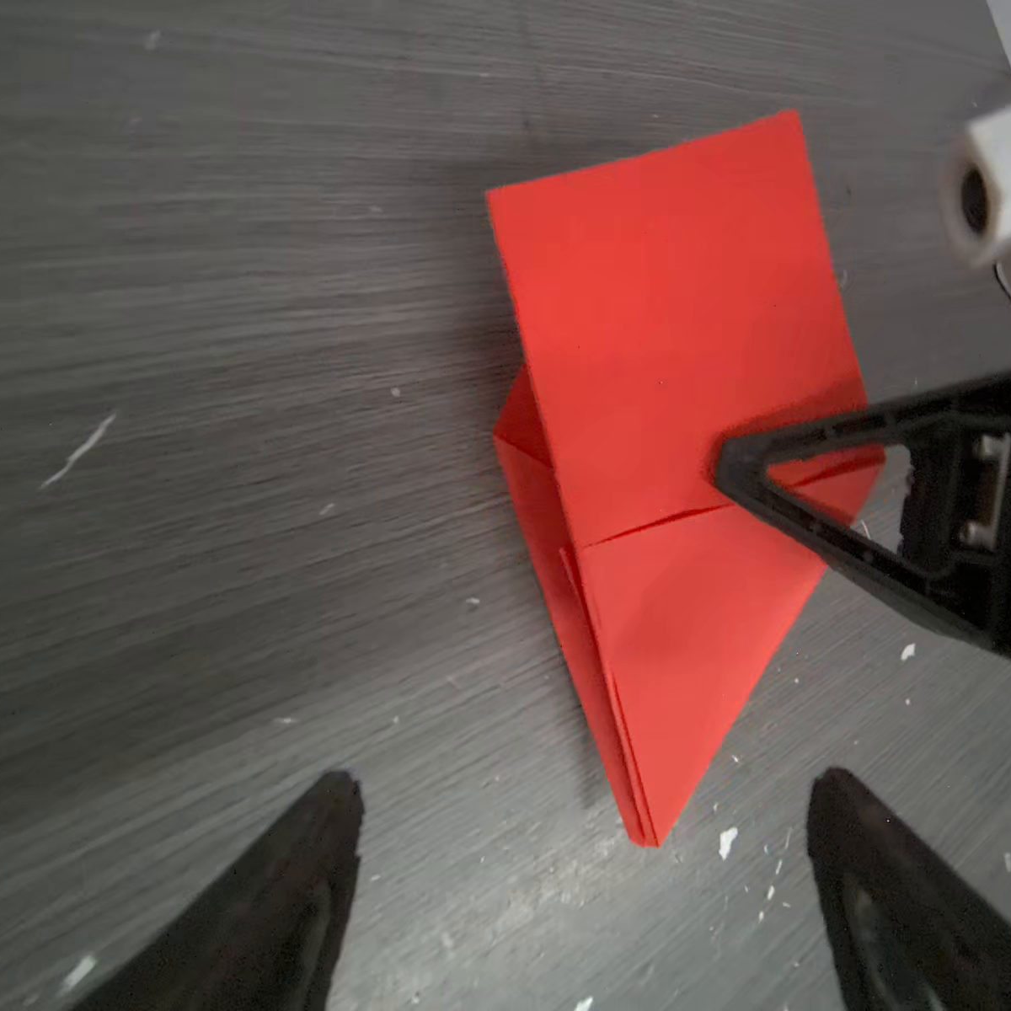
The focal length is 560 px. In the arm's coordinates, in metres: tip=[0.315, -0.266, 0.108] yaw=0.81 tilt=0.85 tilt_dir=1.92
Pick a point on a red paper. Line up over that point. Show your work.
Red paper: pixel (670, 271)
Going straight down, the gripper lands at: (436, 738)
Error right in the picture ≈ 0.047 m
Error up in the picture ≈ 0.128 m
Picture right, in the arm's axes = (cos(yaw), sin(yaw)) = (cos(0.81), sin(0.81)) = (0.689, 0.724)
Picture up, in the arm's axes = (-sin(yaw), cos(yaw)) = (-0.724, 0.689)
Move = error right × picture right + error up × picture up = 0.047 × (0.689, 0.724) + 0.128 × (-0.724, 0.689) = (-0.060, 0.122) m
Target = tip + move = (0.315, -0.266) + (-0.060, 0.122) = (0.255, -0.144) m
Distance to move = √((-0.060)² + 0.122²) = 0.136 m
Lined up before moving (within 0.02 m)? 0.136 ≥ 0.02, so no
